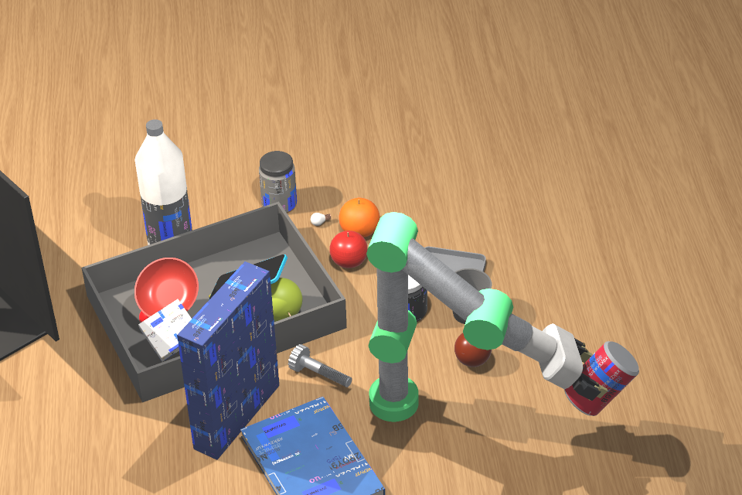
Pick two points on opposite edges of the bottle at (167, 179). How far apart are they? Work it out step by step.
True span: about 8.7 cm
Edges: (138, 184), (185, 177)
Span in the image = sqrt((185 - 138)^2 + (184 - 177)^2) = 48 px
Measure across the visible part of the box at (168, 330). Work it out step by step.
True span: about 8.5 cm
Edges: (150, 343), (190, 316)
Span in the image = sqrt((190 - 150)^2 + (343 - 316)^2) = 48 px
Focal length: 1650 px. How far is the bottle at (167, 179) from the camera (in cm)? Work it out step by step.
Distance from the camera = focal length * true span / span in the image = 1650 * 8.7 / 48 = 299.1 cm
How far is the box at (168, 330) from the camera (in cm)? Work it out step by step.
Distance from the camera = focal length * true span / span in the image = 1650 * 8.5 / 48 = 292.2 cm
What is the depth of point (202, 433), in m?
2.78
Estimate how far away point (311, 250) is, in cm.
307.7
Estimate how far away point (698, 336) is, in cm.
299.9
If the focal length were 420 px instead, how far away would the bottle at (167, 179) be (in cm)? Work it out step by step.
Distance from the camera = focal length * true span / span in the image = 420 * 8.7 / 48 = 76.1 cm
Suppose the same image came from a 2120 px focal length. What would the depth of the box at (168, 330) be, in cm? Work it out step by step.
Distance from the camera = focal length * true span / span in the image = 2120 * 8.5 / 48 = 375.4 cm
